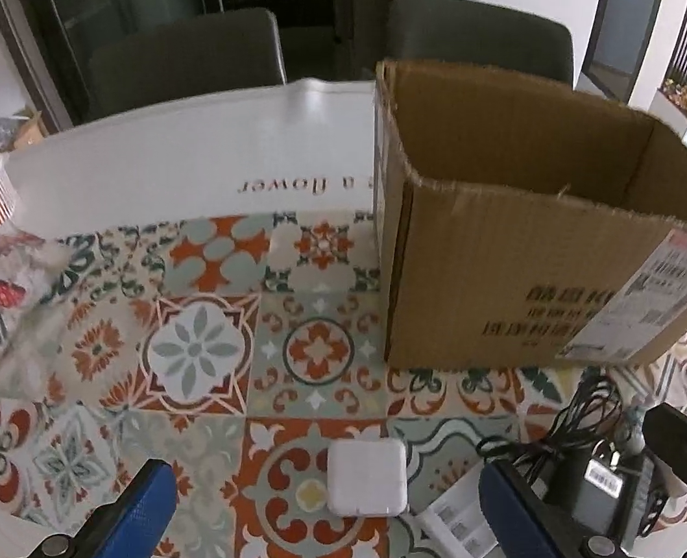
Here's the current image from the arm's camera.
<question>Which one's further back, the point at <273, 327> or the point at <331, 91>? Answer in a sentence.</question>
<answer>Ranking the point at <273, 327> and the point at <331, 91> by depth, the farther comes out as the point at <331, 91>.</answer>
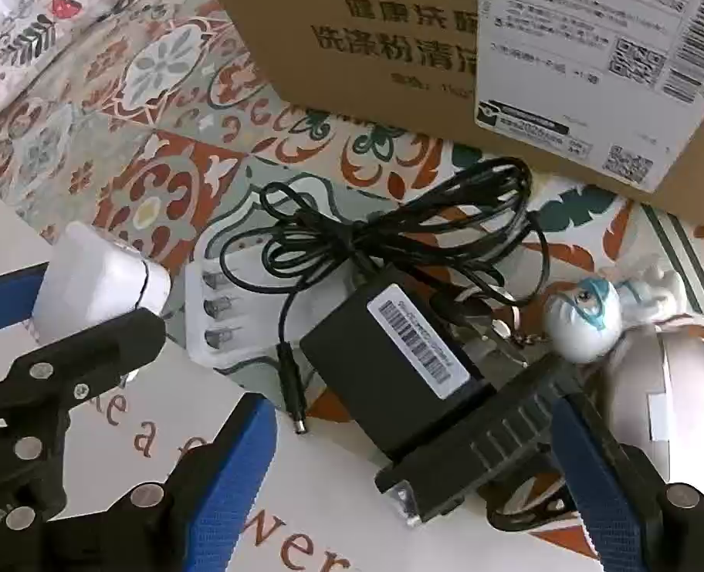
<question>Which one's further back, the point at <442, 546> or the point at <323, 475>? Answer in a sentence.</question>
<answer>Ranking the point at <442, 546> and the point at <323, 475> by depth, the farther comes out as the point at <323, 475>.</answer>
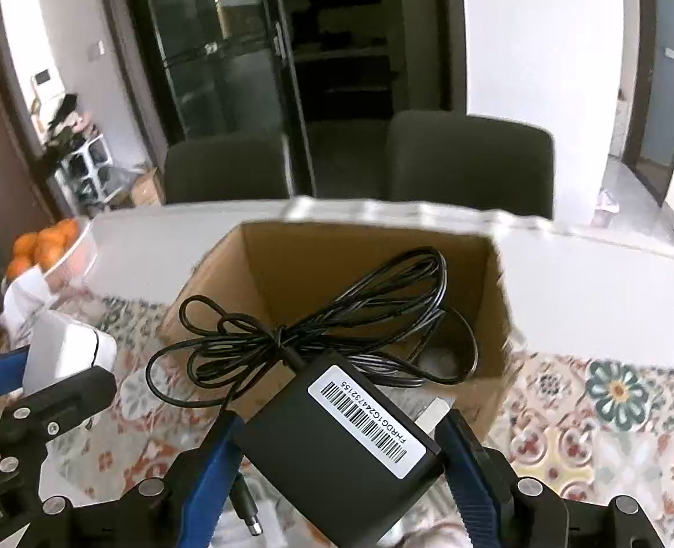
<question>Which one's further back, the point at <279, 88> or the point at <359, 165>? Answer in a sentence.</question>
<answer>Ranking the point at <279, 88> and the point at <359, 165> by depth, the farther comes out as the point at <359, 165>.</answer>
